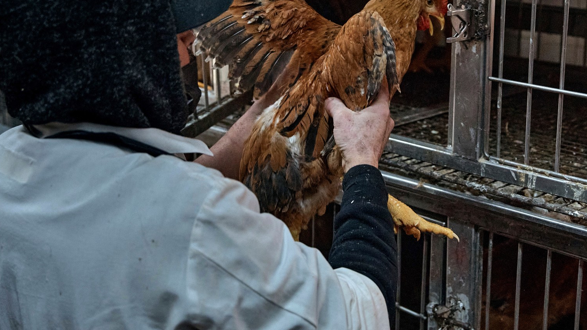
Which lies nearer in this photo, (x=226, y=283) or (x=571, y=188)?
(x=226, y=283)

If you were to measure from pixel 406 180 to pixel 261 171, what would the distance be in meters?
0.36

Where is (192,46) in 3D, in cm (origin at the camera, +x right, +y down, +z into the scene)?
(-22, -26, 179)

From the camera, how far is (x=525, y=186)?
5.28 ft

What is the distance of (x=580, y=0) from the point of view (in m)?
2.60

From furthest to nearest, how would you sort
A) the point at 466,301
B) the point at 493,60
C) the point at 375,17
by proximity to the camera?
the point at 493,60 → the point at 466,301 → the point at 375,17

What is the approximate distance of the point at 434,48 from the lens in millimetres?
2345

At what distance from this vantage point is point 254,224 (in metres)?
1.02

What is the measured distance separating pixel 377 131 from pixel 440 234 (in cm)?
43

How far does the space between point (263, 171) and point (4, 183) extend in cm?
56

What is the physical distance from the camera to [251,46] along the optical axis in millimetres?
1747

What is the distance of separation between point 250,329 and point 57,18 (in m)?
0.45

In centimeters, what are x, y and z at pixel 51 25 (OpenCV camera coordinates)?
(-29, -17, 100)

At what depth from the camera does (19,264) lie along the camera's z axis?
1109 millimetres

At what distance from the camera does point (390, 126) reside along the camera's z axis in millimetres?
1473

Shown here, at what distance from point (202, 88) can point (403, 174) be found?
0.67m

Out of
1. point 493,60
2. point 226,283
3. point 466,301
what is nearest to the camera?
point 226,283

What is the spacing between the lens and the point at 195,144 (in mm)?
1184

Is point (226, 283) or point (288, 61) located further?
point (288, 61)

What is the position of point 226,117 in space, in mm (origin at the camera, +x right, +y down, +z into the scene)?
(-180, -128, 2181)

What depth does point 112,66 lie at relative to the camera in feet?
3.34

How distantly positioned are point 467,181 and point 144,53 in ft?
2.82
